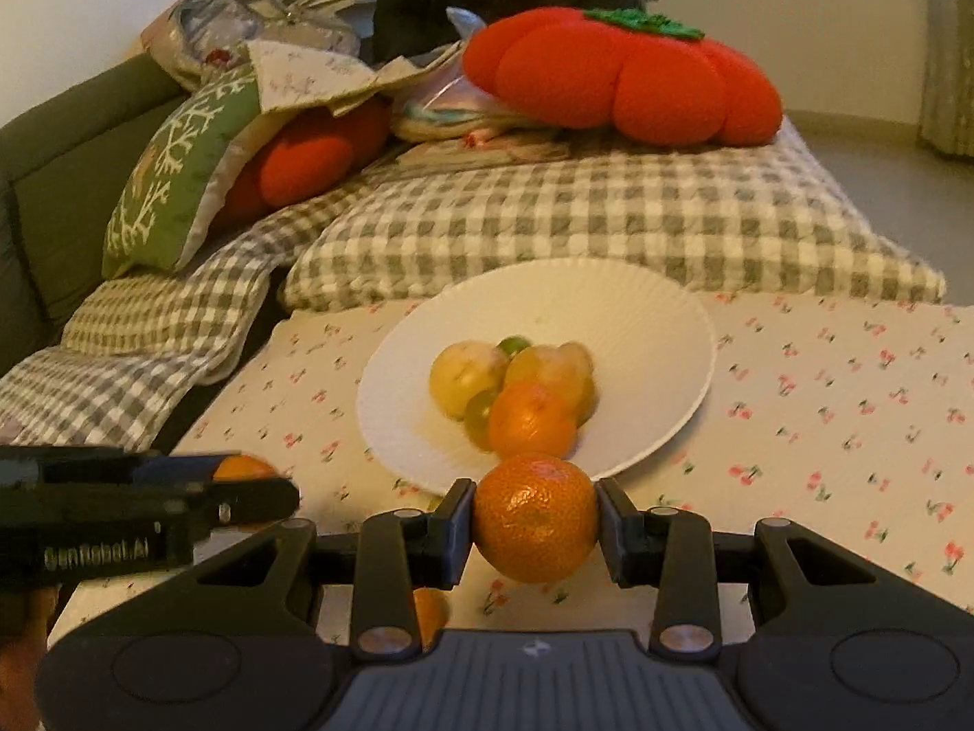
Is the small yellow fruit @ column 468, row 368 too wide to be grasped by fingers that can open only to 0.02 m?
yes
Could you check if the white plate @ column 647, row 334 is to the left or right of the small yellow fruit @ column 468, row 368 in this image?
right
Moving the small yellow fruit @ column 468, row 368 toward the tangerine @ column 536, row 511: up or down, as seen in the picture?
down
